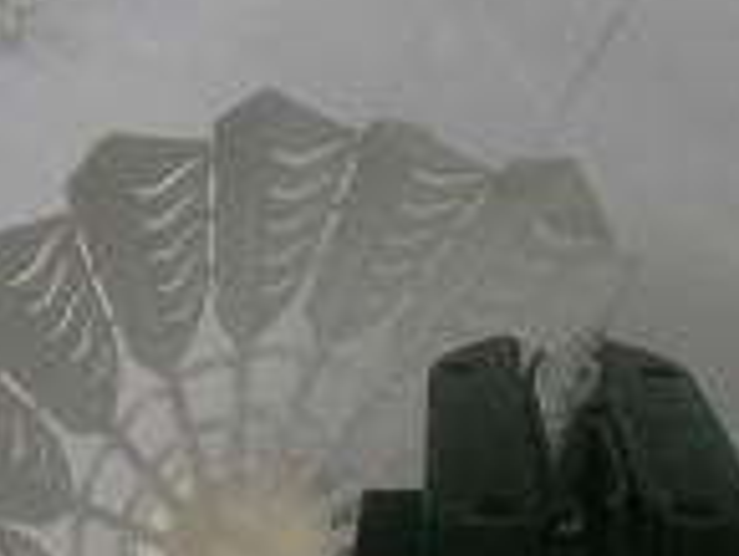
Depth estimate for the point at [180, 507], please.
15.2 cm
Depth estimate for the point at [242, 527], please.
15.0 cm
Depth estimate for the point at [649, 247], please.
15.4 cm
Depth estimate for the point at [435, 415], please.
9.4 cm
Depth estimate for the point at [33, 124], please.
18.5 cm
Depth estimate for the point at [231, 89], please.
17.9 cm
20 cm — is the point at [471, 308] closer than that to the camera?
Yes
